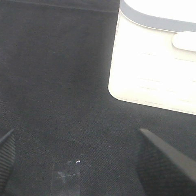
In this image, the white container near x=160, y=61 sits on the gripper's right.
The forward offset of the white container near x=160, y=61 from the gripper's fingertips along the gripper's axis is 0.22 meters.
